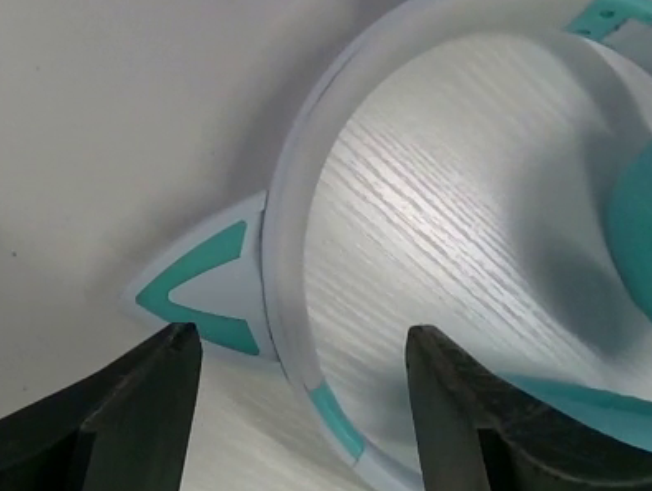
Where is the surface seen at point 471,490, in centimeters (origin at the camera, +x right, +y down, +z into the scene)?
(2.0, 3.4, 8.8)

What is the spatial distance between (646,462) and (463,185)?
0.158 meters

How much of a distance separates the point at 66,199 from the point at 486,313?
0.468 feet

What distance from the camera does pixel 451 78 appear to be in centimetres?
21.9

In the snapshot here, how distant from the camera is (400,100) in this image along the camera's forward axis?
0.706 ft

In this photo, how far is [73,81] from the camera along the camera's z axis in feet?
0.622

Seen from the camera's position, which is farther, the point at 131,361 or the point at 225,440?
the point at 225,440

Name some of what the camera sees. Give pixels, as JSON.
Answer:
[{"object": "band", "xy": [354, 430]}]

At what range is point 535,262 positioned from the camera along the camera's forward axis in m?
0.230

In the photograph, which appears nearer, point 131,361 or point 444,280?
point 131,361

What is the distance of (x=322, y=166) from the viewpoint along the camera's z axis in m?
0.192

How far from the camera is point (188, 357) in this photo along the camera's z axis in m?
0.143

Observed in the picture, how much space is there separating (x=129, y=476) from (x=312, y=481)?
12.4 cm

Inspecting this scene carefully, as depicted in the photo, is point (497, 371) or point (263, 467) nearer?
point (263, 467)

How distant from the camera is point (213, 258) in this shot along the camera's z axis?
0.584 feet

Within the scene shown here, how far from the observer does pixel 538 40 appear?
0.227 meters

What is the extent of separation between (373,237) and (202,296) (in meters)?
0.065

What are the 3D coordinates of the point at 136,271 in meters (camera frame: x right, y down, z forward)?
(-0.058, 0.008, 0.196)
